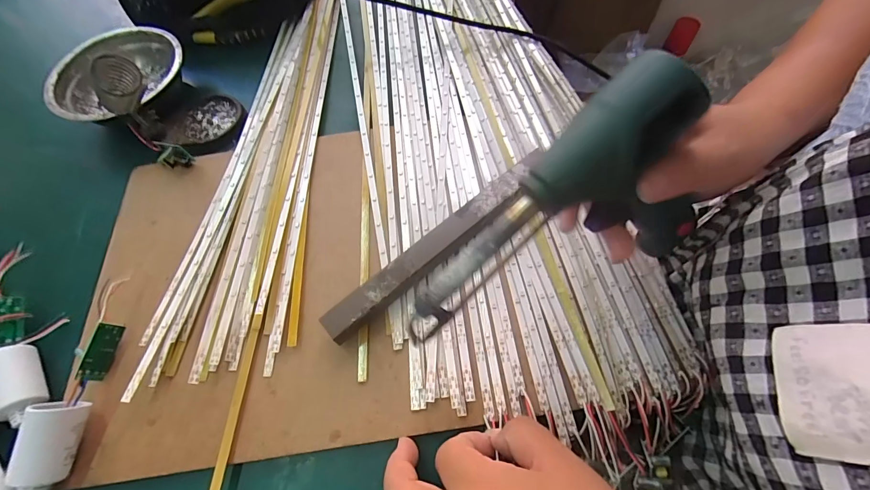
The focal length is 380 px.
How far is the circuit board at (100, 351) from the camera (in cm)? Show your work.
Opposite edges: (110, 323), (89, 380)
Physical size ≈ 4.3 cm
Size in pixels = √((110 − 89)² + (380 − 323)²) = 61 px
Depth = focal length × physical size / size in pixels = 380 × 4.3 / 61 = 26.8 cm
